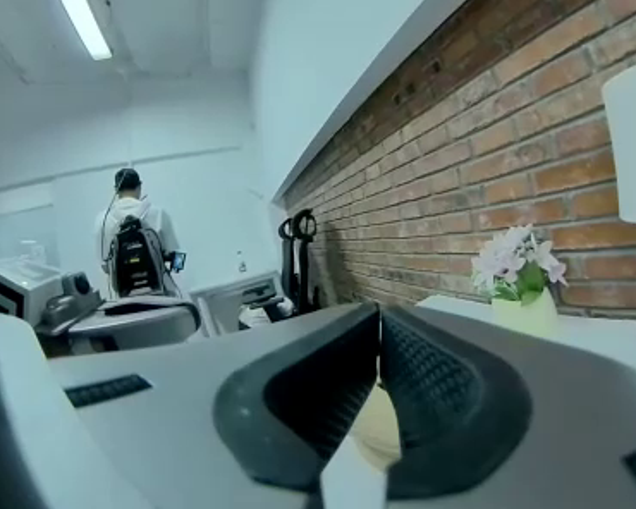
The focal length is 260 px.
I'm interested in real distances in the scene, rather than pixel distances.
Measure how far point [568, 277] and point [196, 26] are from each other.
3.279 m
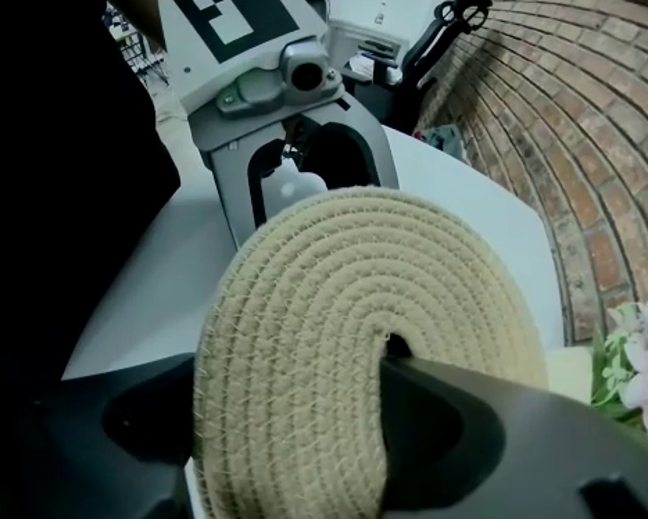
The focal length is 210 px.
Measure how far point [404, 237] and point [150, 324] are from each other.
0.223 m
